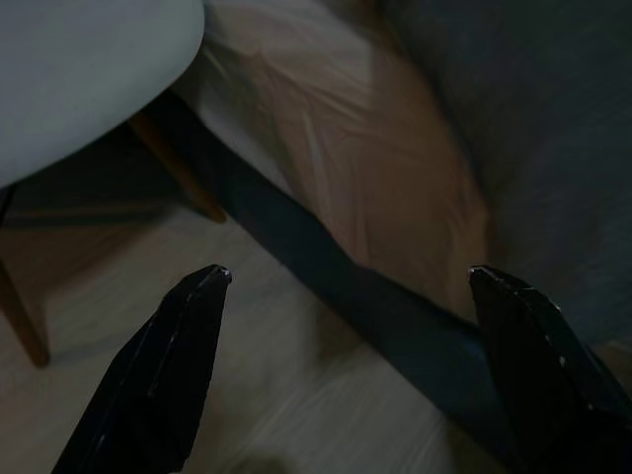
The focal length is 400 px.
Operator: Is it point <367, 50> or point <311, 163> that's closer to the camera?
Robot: point <367, 50>
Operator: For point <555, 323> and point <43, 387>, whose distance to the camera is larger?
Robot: point <43, 387>
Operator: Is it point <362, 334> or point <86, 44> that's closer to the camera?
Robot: point <86, 44>
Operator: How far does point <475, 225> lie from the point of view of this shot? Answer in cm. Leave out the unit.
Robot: 34.3
